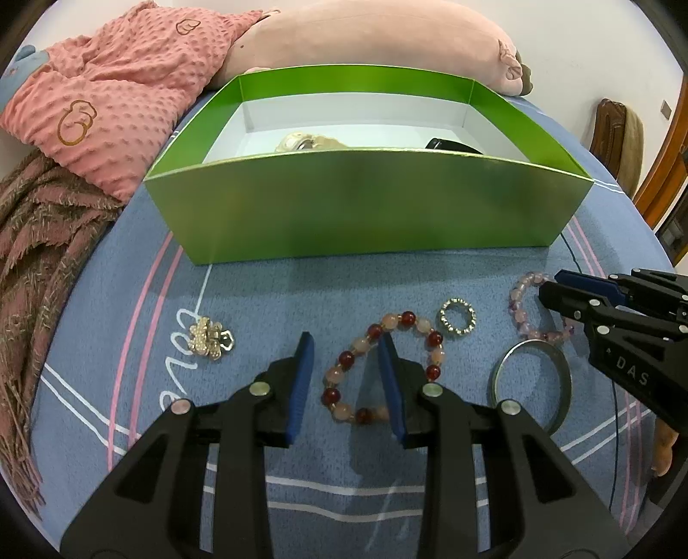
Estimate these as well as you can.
Give the depth of point (337,495) relative to the camera. I need it in mm. Use a full sentence. Looking through the camera, point (337,495) is about 87 millimetres away.
What depth would a depth sensor at the camera report for point (523,167) in mm? Use a full sentence. Measured from the camera, point (523,167) is 109 millimetres away.
Which one's nearer, point (443,337) or point (521,270)? Use a full sentence. For point (443,337) versus point (521,270), closer to the camera is point (443,337).
Point (316,397) — depth in mm? Use a full sentence. The depth of point (316,397) is 115 millimetres.
Estimate depth: point (366,334). I need it in mm. Use a full sentence. Along the camera's viewing axis, point (366,334) is 133 millimetres out.
Tell me the distance from the viewpoint to point (570,299). I need it in mm. Use a full sentence. From the look of it, point (570,299) is 113 millimetres from the camera.
Next, the distance between point (521,270) and point (337,495). I need it in mm. Use a full sentence. The segment joining point (521,270) and point (337,495) has a length of 179 millimetres.
